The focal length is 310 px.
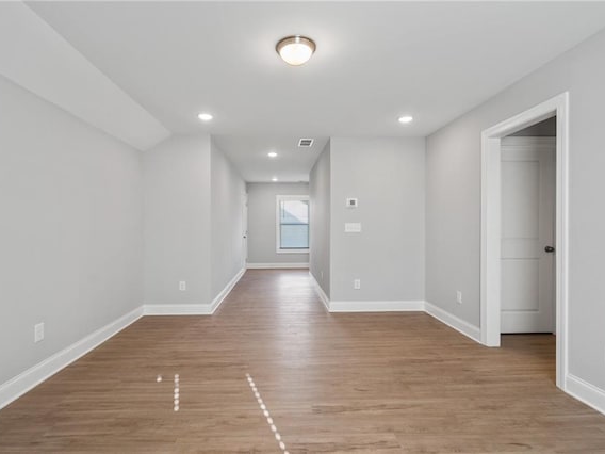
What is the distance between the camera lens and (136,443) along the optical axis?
1628 mm

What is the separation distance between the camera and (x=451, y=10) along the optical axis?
69.5 inches

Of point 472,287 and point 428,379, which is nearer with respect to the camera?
point 428,379

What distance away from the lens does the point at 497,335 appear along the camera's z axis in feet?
10.2

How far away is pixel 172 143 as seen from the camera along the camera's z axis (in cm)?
407

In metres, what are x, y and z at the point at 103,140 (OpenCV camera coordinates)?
(-2.10, -0.92, 3.17)

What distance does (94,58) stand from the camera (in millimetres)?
2177

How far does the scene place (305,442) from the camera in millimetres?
1666

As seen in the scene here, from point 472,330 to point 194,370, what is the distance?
2.80 metres

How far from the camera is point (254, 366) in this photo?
2590 mm

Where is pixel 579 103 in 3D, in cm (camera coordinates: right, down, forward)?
(186, -83, 213)

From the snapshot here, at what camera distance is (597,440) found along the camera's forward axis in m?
1.74

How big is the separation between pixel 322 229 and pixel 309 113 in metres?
2.29

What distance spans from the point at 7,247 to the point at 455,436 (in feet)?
9.93

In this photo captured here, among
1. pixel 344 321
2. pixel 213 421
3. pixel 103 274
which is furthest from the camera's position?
pixel 344 321

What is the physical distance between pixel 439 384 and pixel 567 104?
2186mm

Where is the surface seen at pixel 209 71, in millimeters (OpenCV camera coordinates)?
(-743, -1230, 2412)

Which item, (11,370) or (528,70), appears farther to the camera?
(528,70)

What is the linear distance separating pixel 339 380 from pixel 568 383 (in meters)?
1.59

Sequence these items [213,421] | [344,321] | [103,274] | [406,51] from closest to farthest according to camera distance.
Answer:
[213,421] → [406,51] → [103,274] → [344,321]

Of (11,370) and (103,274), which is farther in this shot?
(103,274)

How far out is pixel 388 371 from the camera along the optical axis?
8.27 feet

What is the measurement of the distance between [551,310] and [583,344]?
1592 mm
